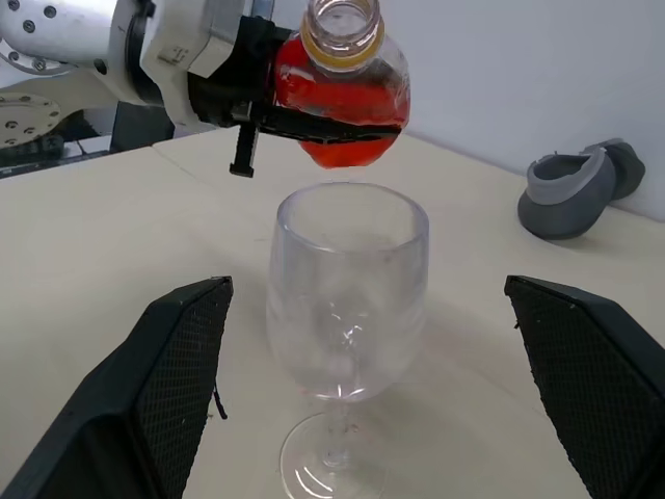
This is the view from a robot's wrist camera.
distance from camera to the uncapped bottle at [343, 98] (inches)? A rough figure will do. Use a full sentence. From the lens, the uncapped bottle at [343, 98] is about 8 inches away.
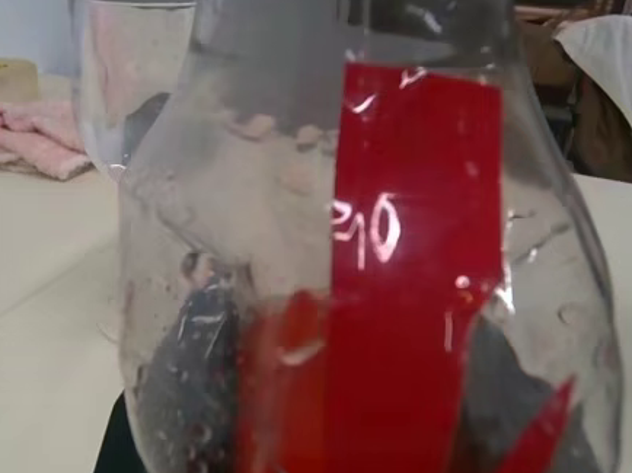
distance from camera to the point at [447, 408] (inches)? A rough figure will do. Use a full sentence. From the lens, the point at [447, 408] is about 2 inches away.
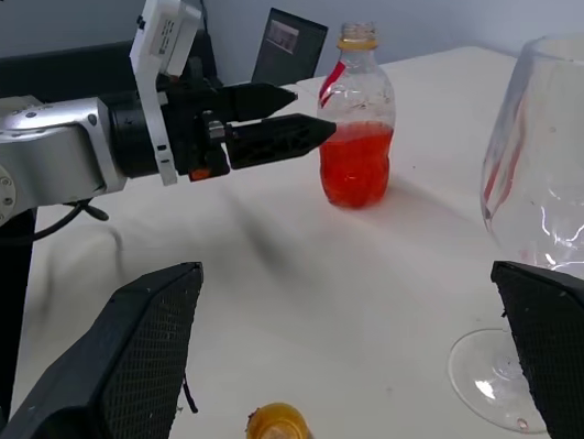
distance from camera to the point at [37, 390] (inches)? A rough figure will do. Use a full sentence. From the lens, the point at [37, 390] is about 2 inches away.
